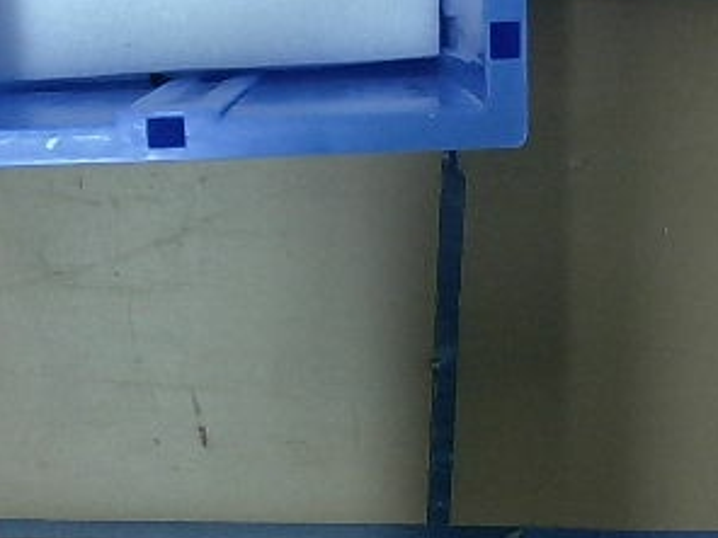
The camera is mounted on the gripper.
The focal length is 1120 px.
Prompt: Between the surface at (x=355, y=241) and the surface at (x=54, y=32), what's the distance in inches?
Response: 5.7

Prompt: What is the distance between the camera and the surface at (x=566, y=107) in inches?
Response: 17.7

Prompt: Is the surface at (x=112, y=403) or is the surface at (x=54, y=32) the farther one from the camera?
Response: surface at (x=112, y=403)

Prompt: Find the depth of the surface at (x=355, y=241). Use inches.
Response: 18.2

